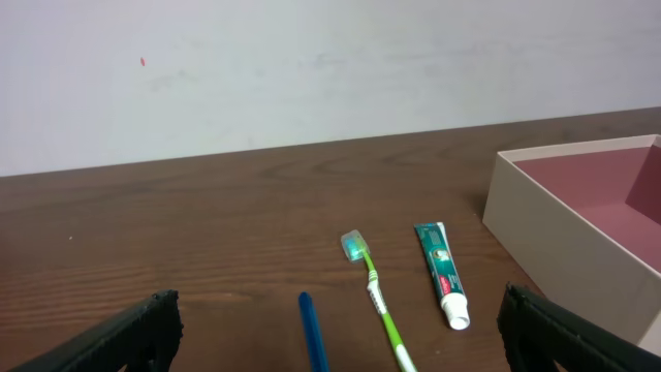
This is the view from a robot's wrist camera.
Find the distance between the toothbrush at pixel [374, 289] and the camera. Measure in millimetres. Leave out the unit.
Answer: 312
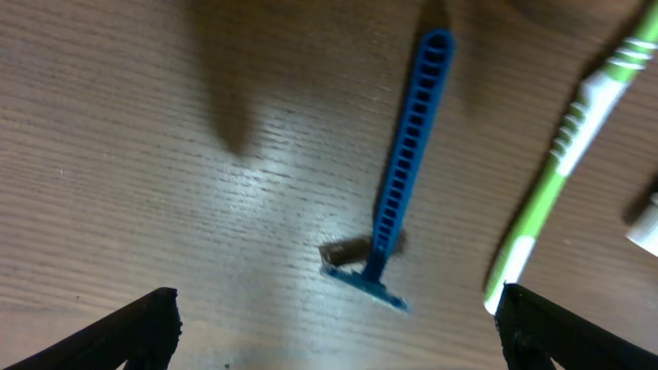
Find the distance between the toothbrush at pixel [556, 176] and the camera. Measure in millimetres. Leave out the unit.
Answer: 134
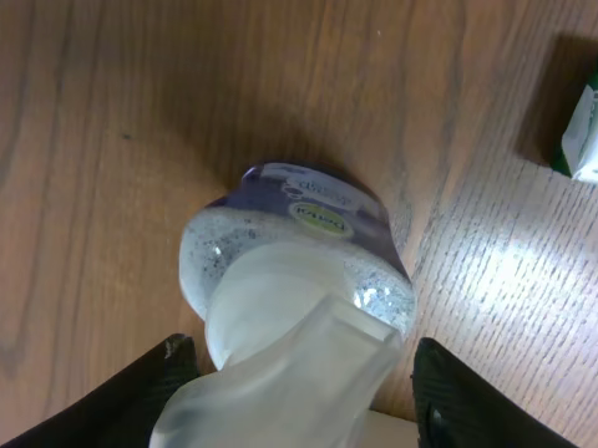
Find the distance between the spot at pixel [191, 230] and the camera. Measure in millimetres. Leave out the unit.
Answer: 132
